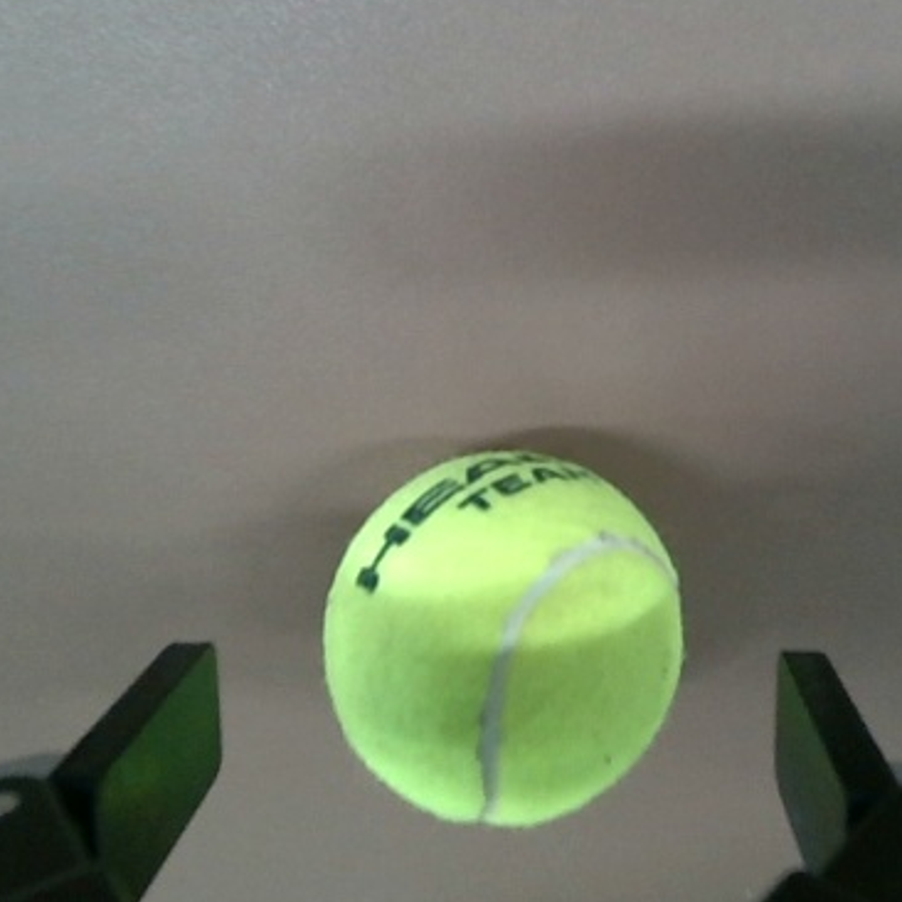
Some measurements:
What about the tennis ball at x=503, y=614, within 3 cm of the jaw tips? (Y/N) Y.
